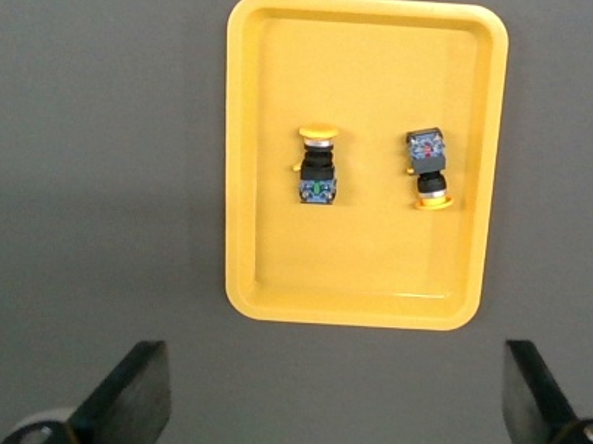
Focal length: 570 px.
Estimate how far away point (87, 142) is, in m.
0.594
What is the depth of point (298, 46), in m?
0.567
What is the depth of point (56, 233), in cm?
61.6
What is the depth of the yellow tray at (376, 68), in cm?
56.4
